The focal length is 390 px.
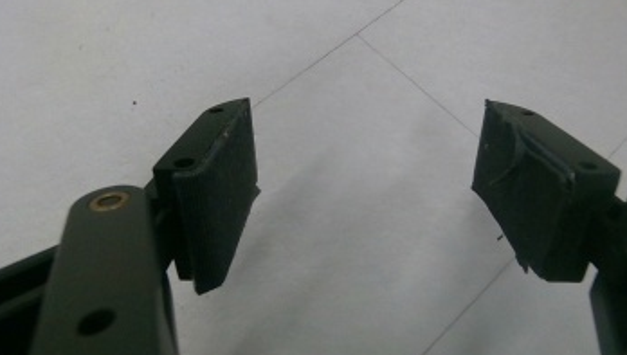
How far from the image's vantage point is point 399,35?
0.146 m

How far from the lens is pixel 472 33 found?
143 mm

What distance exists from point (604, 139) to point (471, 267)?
0.063 m

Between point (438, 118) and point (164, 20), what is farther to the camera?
point (164, 20)

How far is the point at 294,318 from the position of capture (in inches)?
4.39

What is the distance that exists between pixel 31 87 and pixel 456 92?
0.157 meters

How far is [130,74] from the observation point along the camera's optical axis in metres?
0.151

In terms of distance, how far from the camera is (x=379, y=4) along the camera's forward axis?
0.153m

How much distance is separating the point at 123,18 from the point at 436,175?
0.455 ft

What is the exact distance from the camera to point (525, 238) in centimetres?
8.5

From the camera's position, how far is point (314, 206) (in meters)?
0.123

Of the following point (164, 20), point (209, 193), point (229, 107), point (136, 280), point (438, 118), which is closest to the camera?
point (136, 280)

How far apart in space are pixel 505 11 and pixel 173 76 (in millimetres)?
130

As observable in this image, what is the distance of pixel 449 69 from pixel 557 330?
0.090 m

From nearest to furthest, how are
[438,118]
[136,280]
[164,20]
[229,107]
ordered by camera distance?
[136,280]
[229,107]
[438,118]
[164,20]

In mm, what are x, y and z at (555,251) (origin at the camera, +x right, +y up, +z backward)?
(49, -15, -76)

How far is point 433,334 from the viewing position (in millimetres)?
106

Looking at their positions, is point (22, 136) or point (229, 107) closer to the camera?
point (229, 107)

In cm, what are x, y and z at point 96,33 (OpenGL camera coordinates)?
(-8.6, 5.8, -16.0)

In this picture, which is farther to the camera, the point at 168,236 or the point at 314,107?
the point at 314,107

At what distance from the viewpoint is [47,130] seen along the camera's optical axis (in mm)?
144

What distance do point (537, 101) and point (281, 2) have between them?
0.105 metres

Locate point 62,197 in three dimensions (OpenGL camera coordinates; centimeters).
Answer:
(-8.2, -0.6, -13.3)
